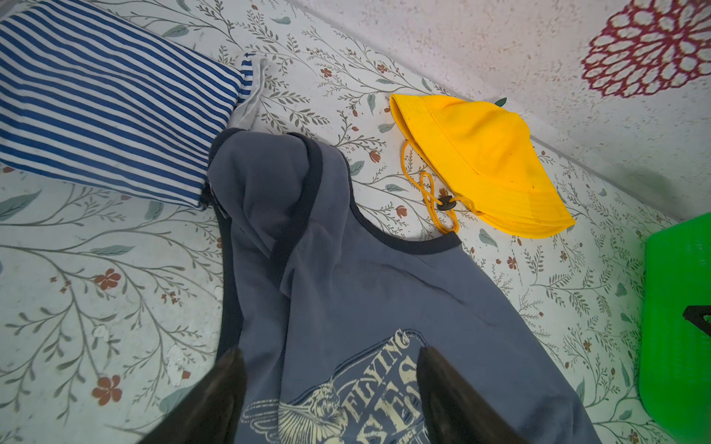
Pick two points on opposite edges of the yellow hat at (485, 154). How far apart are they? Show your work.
Real span: about 25.2 cm
Edges: (435, 95), (553, 235)
Apparent span = sqrt((553 - 435)^2 + (235 - 95)^2) = 183 px
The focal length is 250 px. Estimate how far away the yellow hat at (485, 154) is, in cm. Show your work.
Distance = focal length * real span / apparent span = 250 * 25.2 / 183 = 34.4 cm
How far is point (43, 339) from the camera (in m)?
0.178
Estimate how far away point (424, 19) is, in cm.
35.5
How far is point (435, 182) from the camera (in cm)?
32.9
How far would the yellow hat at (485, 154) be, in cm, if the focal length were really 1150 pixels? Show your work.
Distance = focal length * real span / apparent span = 1150 * 25.2 / 183 = 158.4 cm
